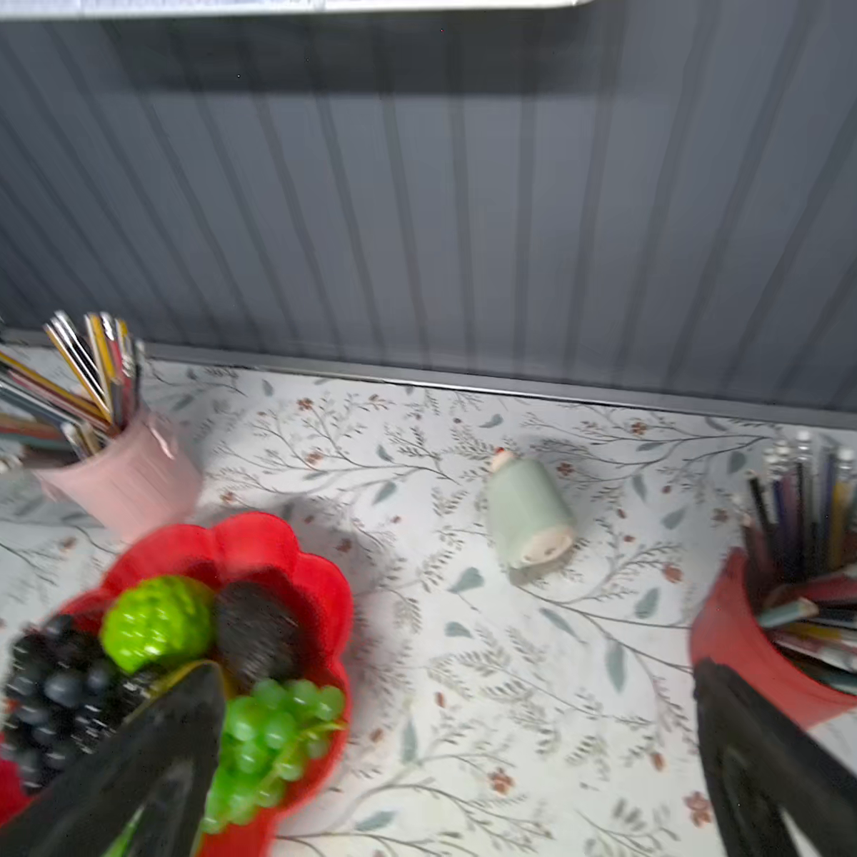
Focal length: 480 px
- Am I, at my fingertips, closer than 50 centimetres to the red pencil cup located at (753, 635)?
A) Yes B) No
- A
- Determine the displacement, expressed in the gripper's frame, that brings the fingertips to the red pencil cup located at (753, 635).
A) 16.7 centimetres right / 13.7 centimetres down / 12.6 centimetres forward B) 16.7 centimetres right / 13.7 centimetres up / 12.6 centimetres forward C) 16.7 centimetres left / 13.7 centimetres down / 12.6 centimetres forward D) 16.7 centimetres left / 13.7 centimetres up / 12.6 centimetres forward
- A
